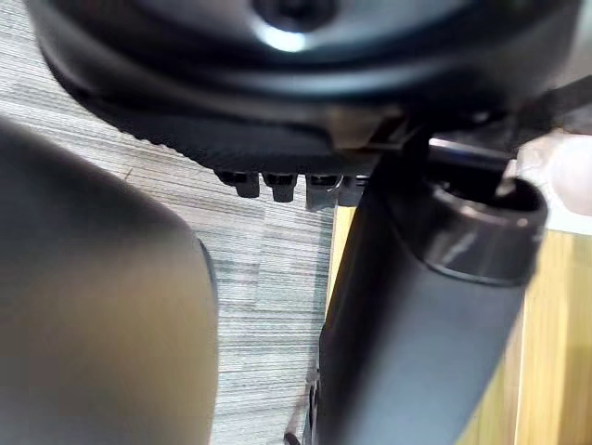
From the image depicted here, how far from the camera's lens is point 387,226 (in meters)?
0.044

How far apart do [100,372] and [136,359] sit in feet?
0.073

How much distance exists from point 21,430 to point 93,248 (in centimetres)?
4.7

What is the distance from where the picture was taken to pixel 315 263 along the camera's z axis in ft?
2.050

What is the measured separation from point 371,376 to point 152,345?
0.065 m

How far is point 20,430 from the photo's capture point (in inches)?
2.51

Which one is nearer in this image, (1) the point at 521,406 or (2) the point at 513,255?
(2) the point at 513,255

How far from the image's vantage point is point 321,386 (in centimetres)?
5.8

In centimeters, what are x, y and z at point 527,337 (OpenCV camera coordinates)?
(19.2, 9.5, 21.5)

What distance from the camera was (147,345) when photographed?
0.255ft

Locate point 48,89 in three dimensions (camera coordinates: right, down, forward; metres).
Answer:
(-0.401, -0.215, 0.468)

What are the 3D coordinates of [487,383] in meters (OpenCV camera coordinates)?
(0.032, 0.027, 0.044)

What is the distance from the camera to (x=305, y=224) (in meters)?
0.621

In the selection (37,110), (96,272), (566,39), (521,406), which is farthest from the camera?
(37,110)

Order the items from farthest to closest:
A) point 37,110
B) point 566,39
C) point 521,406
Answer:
point 37,110
point 521,406
point 566,39

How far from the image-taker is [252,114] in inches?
1.93

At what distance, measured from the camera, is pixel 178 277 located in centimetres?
9.8

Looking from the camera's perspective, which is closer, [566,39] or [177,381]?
[566,39]

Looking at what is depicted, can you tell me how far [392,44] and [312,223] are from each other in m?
0.590

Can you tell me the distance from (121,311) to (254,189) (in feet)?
0.224

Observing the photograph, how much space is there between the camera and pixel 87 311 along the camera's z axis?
0.063 m

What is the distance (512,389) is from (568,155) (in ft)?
0.635

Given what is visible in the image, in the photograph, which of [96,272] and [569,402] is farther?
[569,402]
